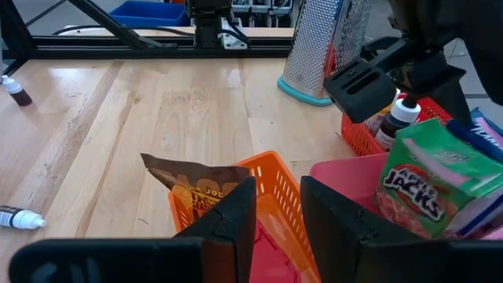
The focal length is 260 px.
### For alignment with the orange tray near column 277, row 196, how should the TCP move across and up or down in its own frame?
right 0.015 metres and down 0.096 metres

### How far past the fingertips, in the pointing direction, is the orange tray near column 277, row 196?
roughly 0.144 metres

